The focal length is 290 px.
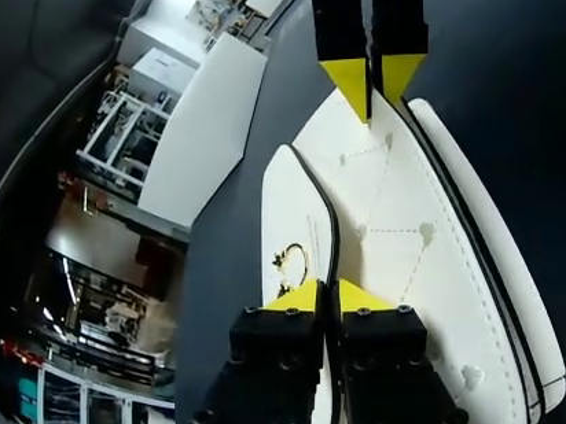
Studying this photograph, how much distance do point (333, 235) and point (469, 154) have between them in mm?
91

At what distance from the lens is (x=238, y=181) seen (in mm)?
487

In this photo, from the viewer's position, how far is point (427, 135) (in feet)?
0.52

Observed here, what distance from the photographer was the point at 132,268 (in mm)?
4021

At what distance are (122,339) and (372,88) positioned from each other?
16.396 ft

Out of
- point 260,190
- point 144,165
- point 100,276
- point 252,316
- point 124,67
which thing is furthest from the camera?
point 124,67

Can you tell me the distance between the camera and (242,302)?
318mm

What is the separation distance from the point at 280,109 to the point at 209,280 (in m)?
0.29

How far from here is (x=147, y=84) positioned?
4171 millimetres

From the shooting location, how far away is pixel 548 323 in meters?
0.07

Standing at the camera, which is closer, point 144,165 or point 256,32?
point 144,165

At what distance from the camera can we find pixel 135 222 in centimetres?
326.2

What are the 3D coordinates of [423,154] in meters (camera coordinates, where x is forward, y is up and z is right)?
(0.104, 0.022, 0.056)

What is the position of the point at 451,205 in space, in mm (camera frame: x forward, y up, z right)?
(90, 1, 59)

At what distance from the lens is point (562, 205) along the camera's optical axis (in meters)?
0.08

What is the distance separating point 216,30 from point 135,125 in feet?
8.60

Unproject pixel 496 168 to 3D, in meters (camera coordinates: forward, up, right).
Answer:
(0.119, 0.021, 0.109)

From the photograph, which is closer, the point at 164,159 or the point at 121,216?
the point at 164,159

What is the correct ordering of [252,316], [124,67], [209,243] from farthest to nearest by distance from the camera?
1. [124,67]
2. [209,243]
3. [252,316]

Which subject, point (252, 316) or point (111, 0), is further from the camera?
point (111, 0)

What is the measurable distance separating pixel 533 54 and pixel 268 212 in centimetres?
21.0

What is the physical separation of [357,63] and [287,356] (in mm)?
126

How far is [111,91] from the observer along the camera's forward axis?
4.05 m
